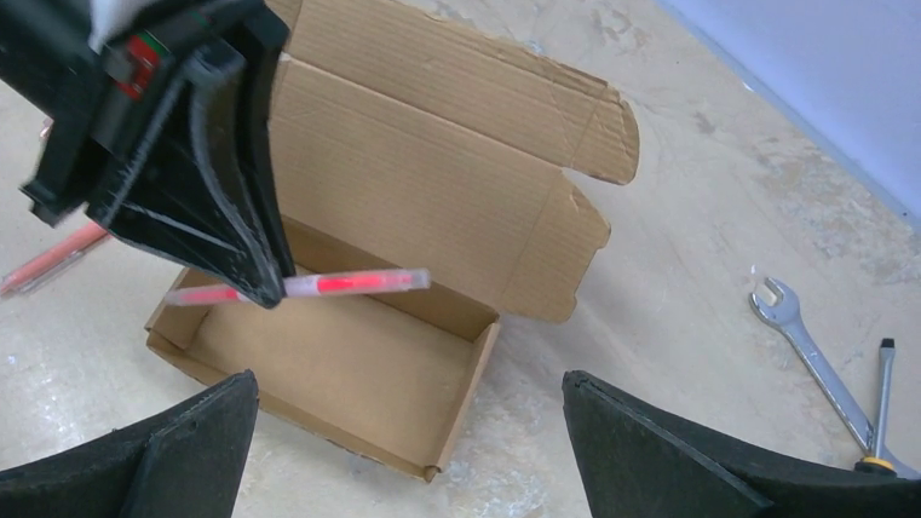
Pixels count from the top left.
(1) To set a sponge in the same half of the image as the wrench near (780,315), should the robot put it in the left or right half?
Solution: right
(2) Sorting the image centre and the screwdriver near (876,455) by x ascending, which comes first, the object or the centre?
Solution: the centre
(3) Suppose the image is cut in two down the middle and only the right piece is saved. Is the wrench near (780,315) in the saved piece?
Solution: yes
